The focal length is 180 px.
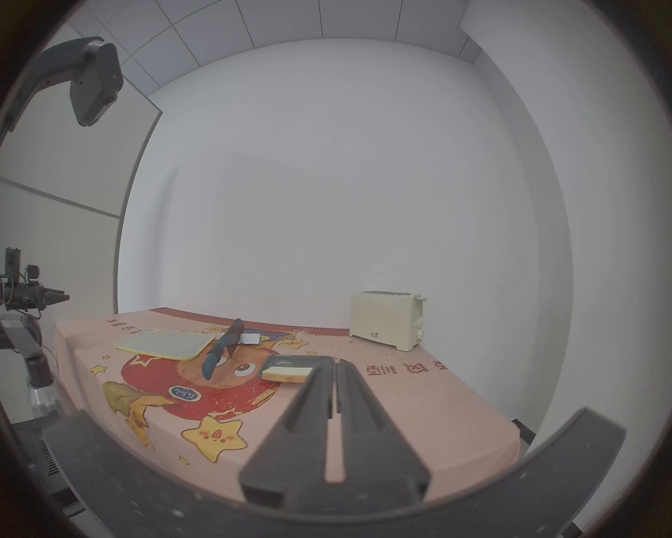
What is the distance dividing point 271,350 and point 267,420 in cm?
26.6

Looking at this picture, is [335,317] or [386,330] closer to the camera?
[386,330]

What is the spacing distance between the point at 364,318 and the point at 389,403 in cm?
32.6

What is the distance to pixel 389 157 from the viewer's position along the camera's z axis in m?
0.73

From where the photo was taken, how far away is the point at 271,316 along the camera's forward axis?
72.6 centimetres

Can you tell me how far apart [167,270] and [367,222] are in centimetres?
105.5

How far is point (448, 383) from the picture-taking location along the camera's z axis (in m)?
0.29

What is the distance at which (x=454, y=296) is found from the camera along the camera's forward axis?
69.3 centimetres

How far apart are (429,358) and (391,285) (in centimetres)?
34.0

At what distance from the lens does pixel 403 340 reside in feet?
1.57

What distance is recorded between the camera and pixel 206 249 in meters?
0.76

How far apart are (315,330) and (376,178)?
0.67 metres

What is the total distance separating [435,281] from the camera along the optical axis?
70.0 cm

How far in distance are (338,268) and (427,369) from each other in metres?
0.48

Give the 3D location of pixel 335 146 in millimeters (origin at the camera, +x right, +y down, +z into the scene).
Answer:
(-1, -570, 748)

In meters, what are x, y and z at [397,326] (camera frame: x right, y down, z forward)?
(0.177, 0.165, 0.495)

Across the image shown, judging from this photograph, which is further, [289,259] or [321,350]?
[289,259]

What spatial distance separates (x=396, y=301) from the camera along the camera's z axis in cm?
50.9

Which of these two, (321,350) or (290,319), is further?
(290,319)

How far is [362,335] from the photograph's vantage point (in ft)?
1.88

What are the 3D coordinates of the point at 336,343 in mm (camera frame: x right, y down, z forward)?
(1, 228, 537)
